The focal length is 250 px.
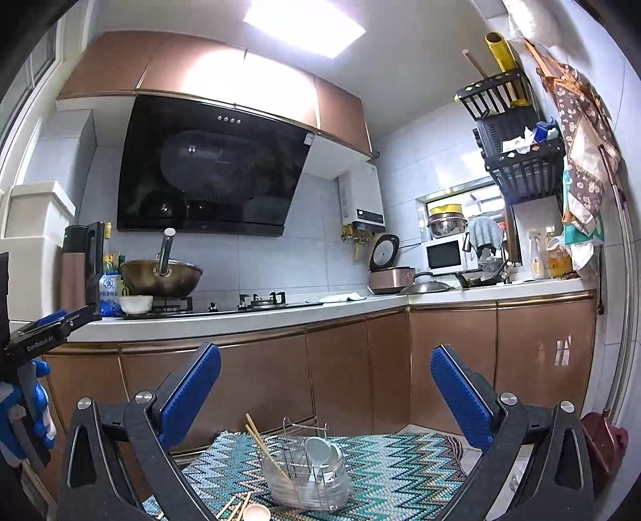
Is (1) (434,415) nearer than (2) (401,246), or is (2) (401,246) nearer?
(1) (434,415)

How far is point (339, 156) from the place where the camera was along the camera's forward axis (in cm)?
138.5

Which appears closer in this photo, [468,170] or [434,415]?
[434,415]

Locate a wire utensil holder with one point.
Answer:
(307, 477)

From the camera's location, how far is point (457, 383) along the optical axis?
8.4cm

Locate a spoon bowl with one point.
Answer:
[257,513]

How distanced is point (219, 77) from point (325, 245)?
1197mm

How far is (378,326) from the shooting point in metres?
1.009

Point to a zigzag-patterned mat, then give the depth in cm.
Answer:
(385, 465), 39.7 cm

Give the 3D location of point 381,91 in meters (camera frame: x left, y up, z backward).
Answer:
(-0.388, 1.276, -1.370)

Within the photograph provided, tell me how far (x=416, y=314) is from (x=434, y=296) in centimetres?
13.4

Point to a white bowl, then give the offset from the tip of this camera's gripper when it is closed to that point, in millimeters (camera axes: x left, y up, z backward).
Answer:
(136, 303), offset (519, -48, -395)

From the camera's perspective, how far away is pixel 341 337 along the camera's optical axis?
87.0cm

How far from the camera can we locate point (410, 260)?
1.765m

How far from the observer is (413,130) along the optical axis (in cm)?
168.0

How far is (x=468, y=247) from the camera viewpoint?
1.168m

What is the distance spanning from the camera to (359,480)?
1.178 feet

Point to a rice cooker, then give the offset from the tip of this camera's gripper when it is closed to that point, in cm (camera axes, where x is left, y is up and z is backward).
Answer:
(391,277), offset (-42.0, 0.9, -144.6)

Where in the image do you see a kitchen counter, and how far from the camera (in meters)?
[240,321], 0.640 meters

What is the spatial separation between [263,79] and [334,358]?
1336mm

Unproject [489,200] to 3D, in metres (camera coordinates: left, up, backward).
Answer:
(-1.098, 0.484, -1.350)

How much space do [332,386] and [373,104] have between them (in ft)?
6.017

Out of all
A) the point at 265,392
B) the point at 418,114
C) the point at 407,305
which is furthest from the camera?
the point at 418,114
